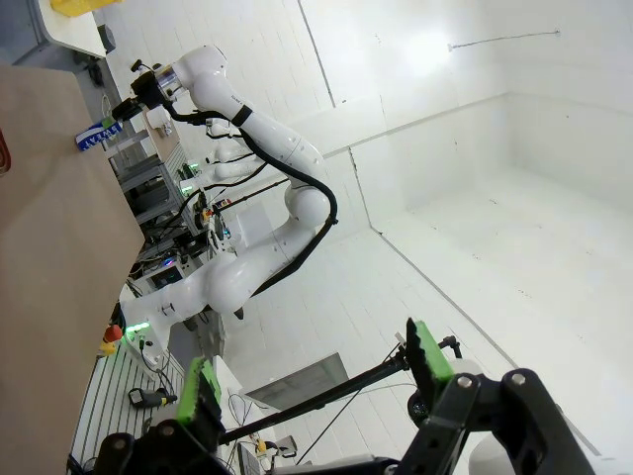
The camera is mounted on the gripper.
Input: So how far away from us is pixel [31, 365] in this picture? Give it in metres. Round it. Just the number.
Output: 0.36
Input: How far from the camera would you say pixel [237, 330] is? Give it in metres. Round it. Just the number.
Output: 3.80
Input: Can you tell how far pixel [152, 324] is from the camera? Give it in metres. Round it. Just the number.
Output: 0.95
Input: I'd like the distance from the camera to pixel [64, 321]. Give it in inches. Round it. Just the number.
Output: 19
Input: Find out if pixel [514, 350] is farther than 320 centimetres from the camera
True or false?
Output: false
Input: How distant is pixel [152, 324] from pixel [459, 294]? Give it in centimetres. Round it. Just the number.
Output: 263
